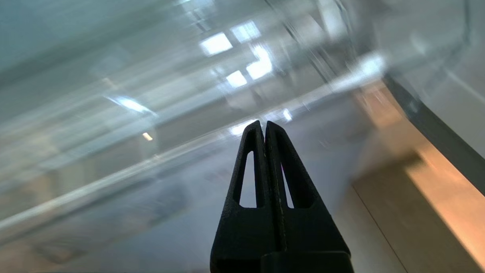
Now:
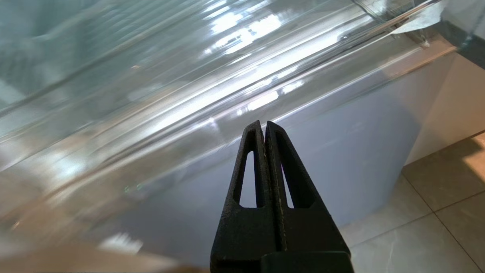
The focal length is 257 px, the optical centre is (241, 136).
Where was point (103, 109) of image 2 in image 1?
out of view
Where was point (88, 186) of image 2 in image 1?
out of view
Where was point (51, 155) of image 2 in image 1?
out of view
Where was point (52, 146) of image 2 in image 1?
out of view
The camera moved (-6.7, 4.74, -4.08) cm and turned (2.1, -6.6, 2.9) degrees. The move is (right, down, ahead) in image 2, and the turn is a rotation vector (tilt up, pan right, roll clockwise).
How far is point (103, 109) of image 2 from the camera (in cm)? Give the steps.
Match in image 1: out of view, so can't triangulate
Depth by eye ~ 31.3 cm
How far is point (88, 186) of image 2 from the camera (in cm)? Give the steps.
Match in image 1: out of view, so can't triangulate
Depth by eye ~ 32.3 cm
